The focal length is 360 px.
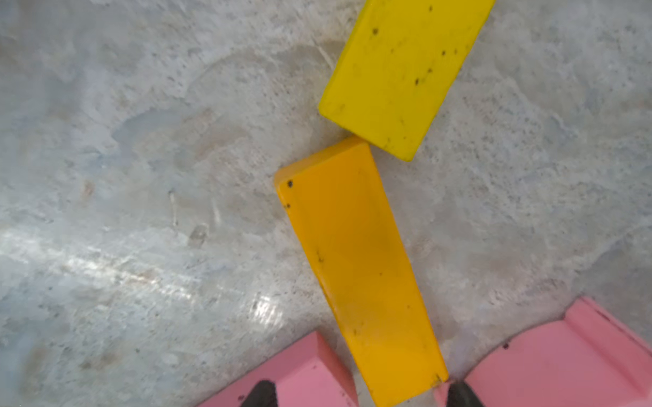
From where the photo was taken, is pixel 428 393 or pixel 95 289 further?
pixel 428 393

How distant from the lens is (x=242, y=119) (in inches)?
4.41

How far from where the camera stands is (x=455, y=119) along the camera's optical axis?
0.383 feet

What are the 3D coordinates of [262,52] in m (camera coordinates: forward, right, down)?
(0.106, -0.018, -0.041)

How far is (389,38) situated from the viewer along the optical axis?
94 millimetres

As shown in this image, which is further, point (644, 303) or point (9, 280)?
point (644, 303)

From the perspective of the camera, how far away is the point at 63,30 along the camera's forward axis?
0.101m

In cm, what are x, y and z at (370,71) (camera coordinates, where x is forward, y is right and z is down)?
(9.6, 1.2, -3.4)

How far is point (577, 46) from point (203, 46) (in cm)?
11.9

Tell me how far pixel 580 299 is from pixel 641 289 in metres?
0.034

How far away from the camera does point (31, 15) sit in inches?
3.92

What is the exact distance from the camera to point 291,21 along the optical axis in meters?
0.104

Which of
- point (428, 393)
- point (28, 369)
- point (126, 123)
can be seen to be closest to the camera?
point (126, 123)

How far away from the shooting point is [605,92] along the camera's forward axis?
0.117 m

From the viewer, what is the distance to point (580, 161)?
0.125m

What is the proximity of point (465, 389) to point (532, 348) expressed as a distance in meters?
0.075

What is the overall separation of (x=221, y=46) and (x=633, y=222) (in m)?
0.168

